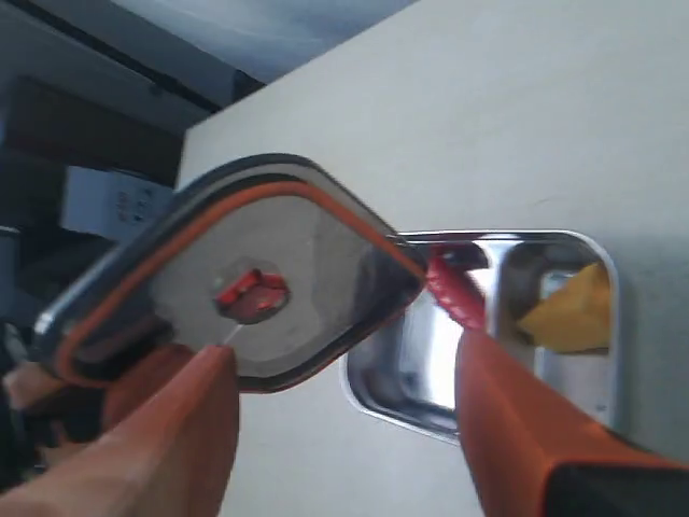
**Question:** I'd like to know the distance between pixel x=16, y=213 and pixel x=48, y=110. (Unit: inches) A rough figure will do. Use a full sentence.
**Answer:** From pixel x=16, y=213 to pixel x=48, y=110 it is 18 inches.

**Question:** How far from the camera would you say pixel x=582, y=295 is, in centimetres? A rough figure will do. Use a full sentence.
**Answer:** The distance from the camera to pixel x=582, y=295 is 35 centimetres.

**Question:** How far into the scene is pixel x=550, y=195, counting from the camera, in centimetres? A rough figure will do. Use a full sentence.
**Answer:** From the viewpoint of this photo, pixel x=550, y=195 is 43 centimetres away.

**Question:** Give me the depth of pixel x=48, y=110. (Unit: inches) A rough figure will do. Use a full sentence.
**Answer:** Along the camera's viewing axis, pixel x=48, y=110 is 66 inches out.

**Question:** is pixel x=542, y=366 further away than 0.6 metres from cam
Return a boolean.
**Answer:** False

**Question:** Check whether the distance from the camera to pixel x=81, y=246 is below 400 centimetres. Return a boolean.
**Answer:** True

